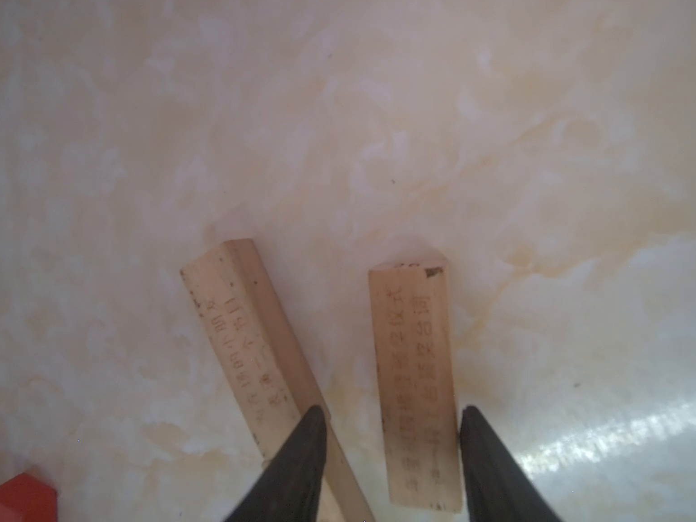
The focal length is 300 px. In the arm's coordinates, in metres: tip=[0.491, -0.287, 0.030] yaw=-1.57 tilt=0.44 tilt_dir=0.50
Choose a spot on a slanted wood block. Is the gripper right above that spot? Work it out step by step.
Slanted wood block: at (414, 388)
Spot straight below the gripper: (393, 420)
Offset right in the picture: about 0.007 m
Offset up in the picture: about 0.013 m
Picture right, in the arm's axes = (cos(yaw), sin(yaw)) = (cos(-1.57), sin(-1.57)) = (0.001, -1.000)
Picture up, in the arm's axes = (-sin(yaw), cos(yaw)) = (1.000, 0.001)
Move = offset right * picture right + offset up * picture up = 0.007 * (0.001, -1.000) + 0.013 * (1.000, 0.001) = (0.013, -0.007) m
Goal = tip + move = (0.491, -0.287) + (0.013, -0.007) = (0.504, -0.294) m
Distance to move = sqrt(0.013^2 + (-0.007)^2) = 0.015 m
Lined up (within 0.02 m)? 0.015 < 0.02, so yes
